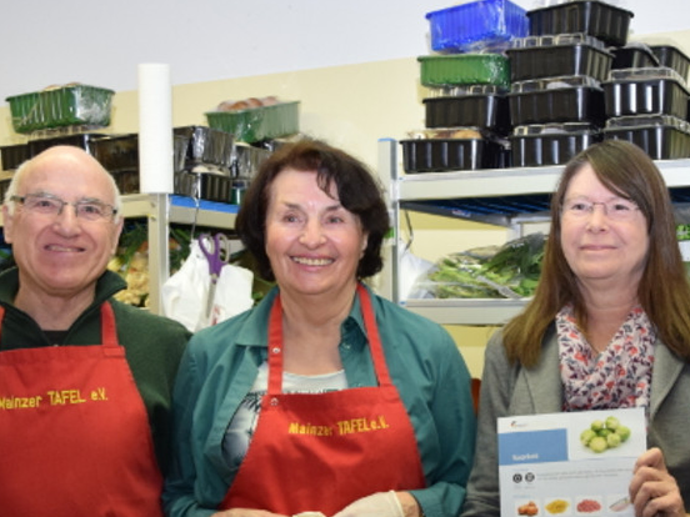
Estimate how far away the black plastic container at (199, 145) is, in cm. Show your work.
Edges: (173, 148), (232, 148)
Real size ≈ 18.5 cm
Apparent size = 232 - 173 = 59 px
Focal length ≈ 1170 px
Depth = focal length · real size / apparent size = 1170 · 18.5 / 59 = 366.9 cm
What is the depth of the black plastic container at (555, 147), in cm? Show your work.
Edges: (509, 145), (599, 140)
Real size ≈ 24.8 cm
Apparent size = √((599 - 509)² + (145 - 140)²) = 90 px
Depth = focal length · real size / apparent size = 1170 · 24.8 / 90 = 322.4 cm
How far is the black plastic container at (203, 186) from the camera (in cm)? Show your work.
Edges: (173, 180), (233, 189)
Real size ≈ 18.8 cm
Apparent size = √((233 - 173)² + (189 - 180)²) = 61 px
Depth = focal length · real size / apparent size = 1170 · 18.8 / 61 = 360.6 cm
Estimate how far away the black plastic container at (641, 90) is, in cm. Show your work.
Edges: (604, 93), (689, 93)
Real size ≈ 22.6 cm
Apparent size = 689 - 604 = 85 px
Depth = focal length · real size / apparent size = 1170 · 22.6 / 85 = 311.1 cm
